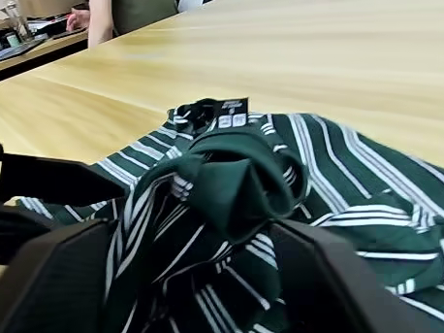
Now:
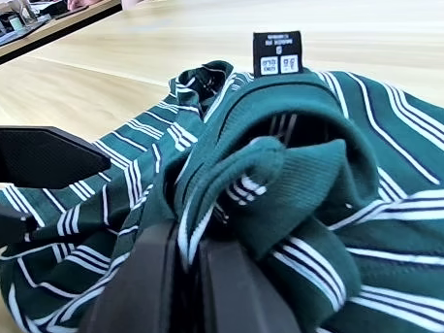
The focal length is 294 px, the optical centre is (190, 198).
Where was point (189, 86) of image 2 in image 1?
[185, 117]
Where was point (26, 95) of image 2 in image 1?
[31, 114]
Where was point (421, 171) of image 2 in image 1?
[361, 191]
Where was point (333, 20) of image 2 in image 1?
[306, 64]
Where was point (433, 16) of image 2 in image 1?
[388, 66]
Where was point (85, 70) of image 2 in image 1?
[88, 93]
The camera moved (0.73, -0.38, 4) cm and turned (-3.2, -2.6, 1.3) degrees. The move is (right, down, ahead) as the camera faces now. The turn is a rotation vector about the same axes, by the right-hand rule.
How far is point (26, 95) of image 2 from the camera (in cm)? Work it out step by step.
Match in image 1: (31, 114)
Lens distortion: small
Without the rotation = (31, 114) rotated by (3.2, 2.6, -1.3) degrees = (43, 102)
Disparity in x = 43 − 26 = 17 px
Pixels from centre = 43 − 190 = -147 px
Depth = (focal length × move right − pixels from centre × move ahead) / disparity = (294 × 0.73 − (-147) × 4) / 17 = (214.62 − (-588)) / 17 = 802.62 / 17 = 47.2 cm
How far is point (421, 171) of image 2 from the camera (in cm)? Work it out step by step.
Match in image 1: (361, 191)
Lens distortion: small
Without the rotation = (361, 191) rotated by (3.2, 2.6, -1.3) degrees = (380, 170)
Disparity in x = 380 − 421 = -41 px
Pixels from centre = 380 − 190 = 190 px
Depth = (focal length × move right − pixels from centre × move ahead) / disparity = (294 × 0.73 − 190 × 4) / (-41) = (214.62 − 760) / (-41) = -545.38 / (-41) = 13.3 cm
